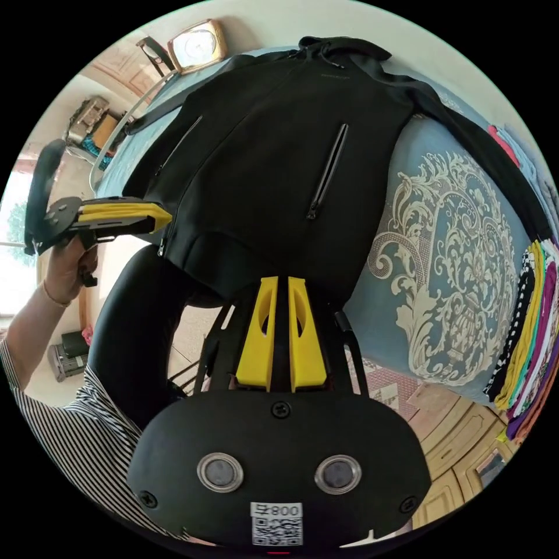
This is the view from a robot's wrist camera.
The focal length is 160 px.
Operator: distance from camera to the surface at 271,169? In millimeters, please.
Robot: 193 millimeters
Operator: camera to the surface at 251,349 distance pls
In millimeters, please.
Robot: 70 millimeters
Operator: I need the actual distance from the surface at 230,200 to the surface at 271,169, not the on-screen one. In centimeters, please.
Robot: 7 centimeters
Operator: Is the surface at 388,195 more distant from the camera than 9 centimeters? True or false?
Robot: true
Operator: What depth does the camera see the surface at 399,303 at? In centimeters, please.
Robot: 18 centimeters
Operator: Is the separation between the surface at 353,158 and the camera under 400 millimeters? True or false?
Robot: true
